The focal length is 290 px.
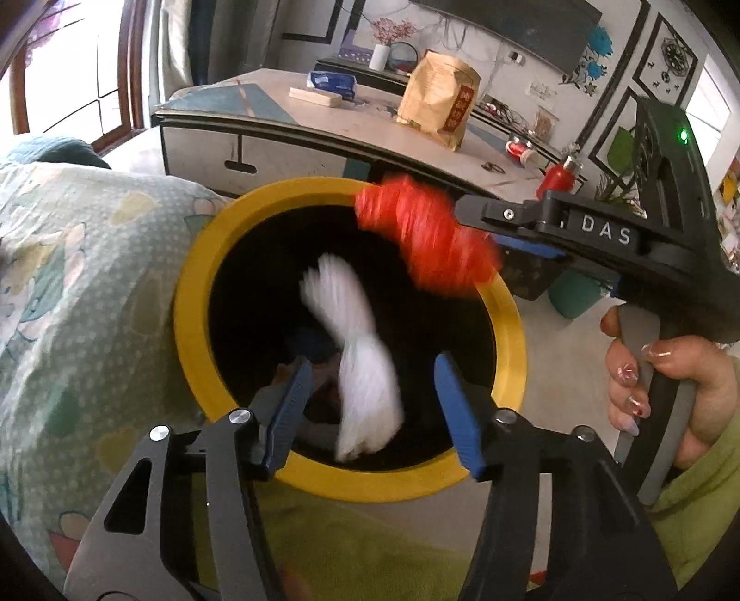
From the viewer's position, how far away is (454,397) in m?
0.092

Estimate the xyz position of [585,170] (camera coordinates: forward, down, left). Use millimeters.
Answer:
(1647, -1005, -1739)

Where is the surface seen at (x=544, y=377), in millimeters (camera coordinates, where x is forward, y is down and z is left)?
(898, 310, -657)

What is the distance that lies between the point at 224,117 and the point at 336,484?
0.760m

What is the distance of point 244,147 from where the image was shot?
610 mm

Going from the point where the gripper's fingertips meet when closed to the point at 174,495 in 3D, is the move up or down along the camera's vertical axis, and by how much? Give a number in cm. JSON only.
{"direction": "down", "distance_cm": 1.7}

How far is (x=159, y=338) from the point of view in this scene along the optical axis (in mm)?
120

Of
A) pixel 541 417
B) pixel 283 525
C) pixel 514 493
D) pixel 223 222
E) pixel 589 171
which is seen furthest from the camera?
pixel 589 171

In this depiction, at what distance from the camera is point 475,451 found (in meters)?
0.066

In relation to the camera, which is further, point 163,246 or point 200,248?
point 200,248

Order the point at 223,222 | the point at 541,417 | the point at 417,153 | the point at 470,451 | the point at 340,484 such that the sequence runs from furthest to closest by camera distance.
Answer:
1. the point at 541,417
2. the point at 417,153
3. the point at 223,222
4. the point at 340,484
5. the point at 470,451

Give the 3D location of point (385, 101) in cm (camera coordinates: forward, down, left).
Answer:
(86.9, -70.9, -5.7)

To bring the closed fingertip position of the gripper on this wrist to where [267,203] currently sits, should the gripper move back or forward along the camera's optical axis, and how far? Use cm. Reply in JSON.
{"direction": "forward", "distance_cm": 8.9}

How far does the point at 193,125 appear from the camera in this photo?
553 millimetres

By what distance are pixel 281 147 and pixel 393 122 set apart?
0.332 meters

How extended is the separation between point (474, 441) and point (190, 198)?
203 mm

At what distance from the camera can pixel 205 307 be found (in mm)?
156

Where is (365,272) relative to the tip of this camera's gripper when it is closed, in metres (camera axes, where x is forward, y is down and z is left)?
(0.193, -0.061, 0.005)

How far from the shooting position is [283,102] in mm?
644

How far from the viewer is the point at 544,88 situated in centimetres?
135.9

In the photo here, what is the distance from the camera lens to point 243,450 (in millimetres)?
64

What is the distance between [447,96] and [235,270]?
673 mm

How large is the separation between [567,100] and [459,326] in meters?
2.270

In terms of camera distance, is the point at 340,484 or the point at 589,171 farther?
the point at 589,171

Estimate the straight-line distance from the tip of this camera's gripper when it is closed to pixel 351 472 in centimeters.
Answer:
5.7

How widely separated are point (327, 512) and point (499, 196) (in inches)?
26.62

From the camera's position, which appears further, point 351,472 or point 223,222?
point 223,222
